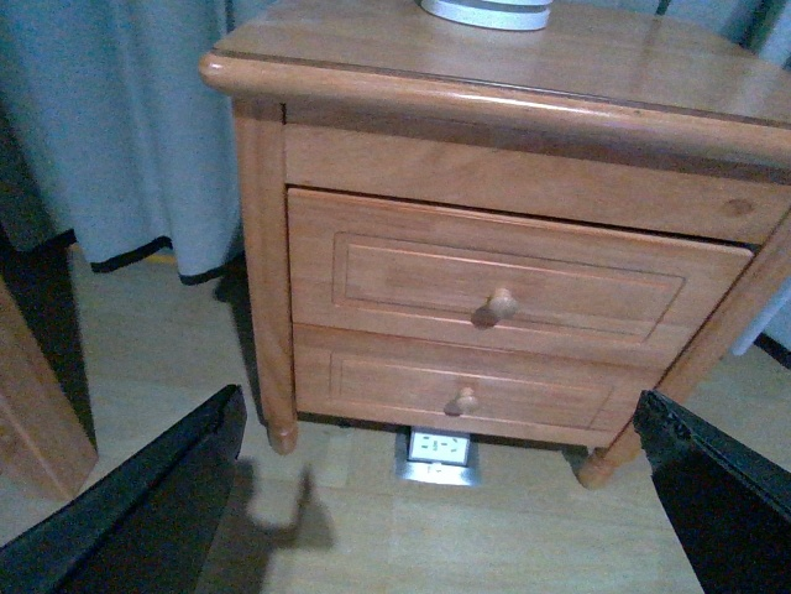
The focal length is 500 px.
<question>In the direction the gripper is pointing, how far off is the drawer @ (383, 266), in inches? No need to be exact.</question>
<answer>12 in or so.</answer>
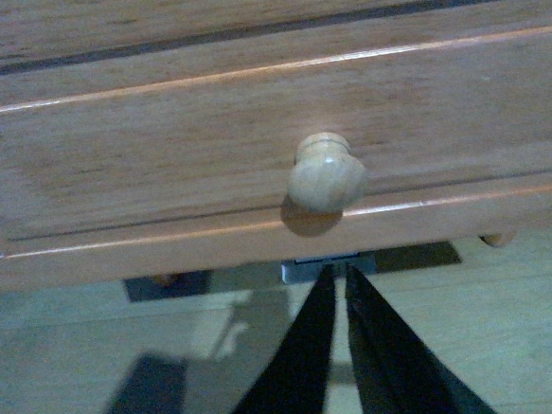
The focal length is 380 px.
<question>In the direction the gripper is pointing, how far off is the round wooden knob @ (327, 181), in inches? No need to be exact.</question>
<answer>1 in or so.</answer>
